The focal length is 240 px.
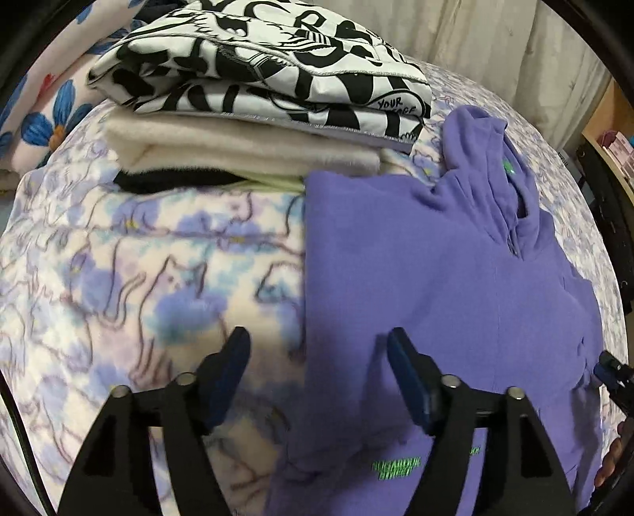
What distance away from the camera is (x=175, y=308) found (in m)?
0.15

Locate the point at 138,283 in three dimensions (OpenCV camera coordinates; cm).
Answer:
(-13.1, 1.1, 14.6)

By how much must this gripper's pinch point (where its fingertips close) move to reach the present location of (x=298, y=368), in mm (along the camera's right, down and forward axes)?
(-10, 28, 14)

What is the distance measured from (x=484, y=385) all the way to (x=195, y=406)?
181mm

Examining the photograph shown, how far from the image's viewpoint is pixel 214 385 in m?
0.07

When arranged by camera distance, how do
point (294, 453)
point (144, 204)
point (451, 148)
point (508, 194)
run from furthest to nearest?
point (451, 148)
point (508, 194)
point (144, 204)
point (294, 453)

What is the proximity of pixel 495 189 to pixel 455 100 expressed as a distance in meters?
0.40

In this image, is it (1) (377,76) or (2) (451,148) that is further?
(2) (451,148)

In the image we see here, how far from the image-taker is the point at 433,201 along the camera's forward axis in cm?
21.8

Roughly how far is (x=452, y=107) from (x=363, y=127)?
440 millimetres

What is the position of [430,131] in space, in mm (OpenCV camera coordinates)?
(185, -221, 314)

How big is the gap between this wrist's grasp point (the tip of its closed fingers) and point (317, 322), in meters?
0.01

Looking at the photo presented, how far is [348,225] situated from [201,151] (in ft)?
0.46

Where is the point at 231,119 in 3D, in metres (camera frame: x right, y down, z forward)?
(-0.064, -0.115, 0.154)

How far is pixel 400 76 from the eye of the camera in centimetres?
13.3

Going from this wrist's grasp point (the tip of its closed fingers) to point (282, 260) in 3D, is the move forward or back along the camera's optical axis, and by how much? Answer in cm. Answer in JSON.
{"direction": "forward", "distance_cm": 5.1}

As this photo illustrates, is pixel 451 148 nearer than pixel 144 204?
No

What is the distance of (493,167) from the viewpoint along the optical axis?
0.788 ft

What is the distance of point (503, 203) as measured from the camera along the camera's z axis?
0.22 metres

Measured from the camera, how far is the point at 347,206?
0.18 metres

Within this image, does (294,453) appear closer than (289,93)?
Yes

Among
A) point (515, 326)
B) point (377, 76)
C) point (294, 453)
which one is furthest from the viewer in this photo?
point (515, 326)

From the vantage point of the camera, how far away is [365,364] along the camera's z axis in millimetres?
130

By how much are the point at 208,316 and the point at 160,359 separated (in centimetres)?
4.5

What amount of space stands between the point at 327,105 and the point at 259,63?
5.9 cm

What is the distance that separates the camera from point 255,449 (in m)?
0.11

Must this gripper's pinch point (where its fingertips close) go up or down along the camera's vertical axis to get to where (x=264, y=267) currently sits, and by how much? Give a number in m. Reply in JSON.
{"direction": "up", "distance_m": 0.036}
